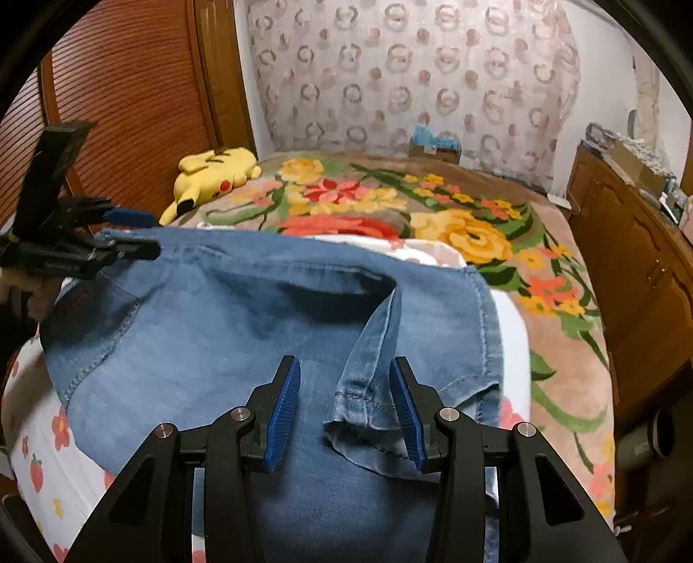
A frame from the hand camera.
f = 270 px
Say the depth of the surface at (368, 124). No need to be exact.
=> Around 158 cm.
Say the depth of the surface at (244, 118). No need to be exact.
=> Around 160 cm.
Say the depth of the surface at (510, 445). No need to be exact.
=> Around 7 cm.
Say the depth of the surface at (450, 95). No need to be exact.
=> Around 126 cm.
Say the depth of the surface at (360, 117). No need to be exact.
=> Around 156 cm.
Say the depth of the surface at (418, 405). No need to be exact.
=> Around 9 cm.
